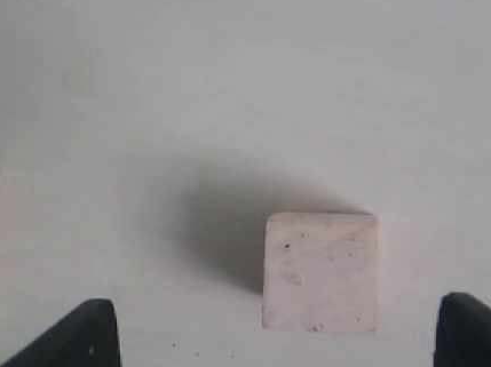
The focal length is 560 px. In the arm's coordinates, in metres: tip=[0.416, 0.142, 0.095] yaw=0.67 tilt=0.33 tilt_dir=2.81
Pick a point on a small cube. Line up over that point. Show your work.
Small cube: at (322, 289)
Going straight down, the gripper lands at: (311, 262)
Gap right in the picture ≈ 0.004 m
Gap up in the picture ≈ -0.010 m
Picture right, in the arm's axes = (cos(yaw), sin(yaw)) = (cos(0.67), sin(0.67)) = (0.784, 0.621)
Picture up, in the arm's axes = (-sin(yaw), cos(yaw)) = (-0.621, 0.784)
Move = gap right × picture right + gap up × picture up = 0.004 × (0.784, 0.621) + (-0.010) × (-0.621, 0.784) = (0.009, -0.005) m
New position = tip + move = (0.416, 0.142) + (0.009, -0.005) = (0.425, 0.137) m
Length of the move = √(0.009² + (-0.005)²) = 0.010 m
Already lined up (within 0.02 m)? 0.010 < 0.02, so yes
